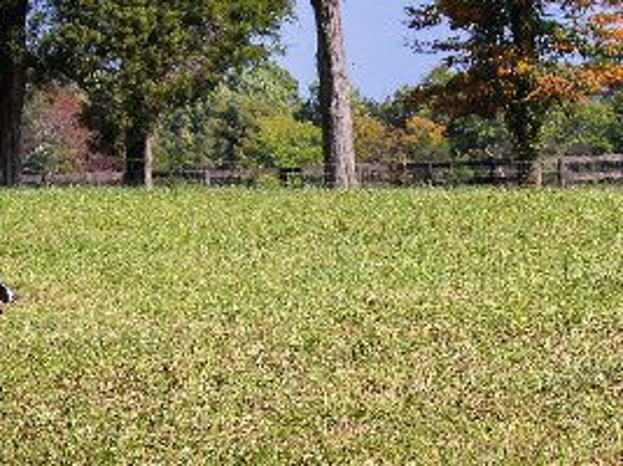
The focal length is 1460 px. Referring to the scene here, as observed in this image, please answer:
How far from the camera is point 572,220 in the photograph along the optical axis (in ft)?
85.4

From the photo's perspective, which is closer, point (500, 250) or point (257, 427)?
point (257, 427)

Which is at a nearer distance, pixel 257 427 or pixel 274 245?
pixel 257 427

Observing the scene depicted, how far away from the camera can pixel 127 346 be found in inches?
583

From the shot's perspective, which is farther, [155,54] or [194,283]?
[155,54]

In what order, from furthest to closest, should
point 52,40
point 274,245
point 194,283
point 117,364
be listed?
1. point 52,40
2. point 274,245
3. point 194,283
4. point 117,364

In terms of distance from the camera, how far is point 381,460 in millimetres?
9711

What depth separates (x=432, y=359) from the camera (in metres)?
13.2

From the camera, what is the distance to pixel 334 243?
24.0m

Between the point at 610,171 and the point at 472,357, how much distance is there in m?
33.4

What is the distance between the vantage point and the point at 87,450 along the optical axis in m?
10.4

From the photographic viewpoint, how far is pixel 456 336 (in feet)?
47.5

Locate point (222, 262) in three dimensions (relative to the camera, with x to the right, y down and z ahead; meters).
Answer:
(-1.30, 0.43, 21.77)

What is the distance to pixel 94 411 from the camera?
11667 millimetres

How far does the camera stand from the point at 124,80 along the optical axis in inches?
1876

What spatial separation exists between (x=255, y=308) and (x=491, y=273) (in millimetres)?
4014

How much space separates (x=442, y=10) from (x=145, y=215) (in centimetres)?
2227

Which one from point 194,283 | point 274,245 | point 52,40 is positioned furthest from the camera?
point 52,40

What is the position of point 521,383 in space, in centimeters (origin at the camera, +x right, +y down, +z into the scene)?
(173, 124, 1192)

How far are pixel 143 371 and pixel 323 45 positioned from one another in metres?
27.7

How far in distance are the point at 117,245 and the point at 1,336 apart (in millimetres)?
8355

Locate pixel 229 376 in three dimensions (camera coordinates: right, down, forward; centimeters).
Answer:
(-71, 125, 1286)

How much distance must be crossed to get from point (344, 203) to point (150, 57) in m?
19.4
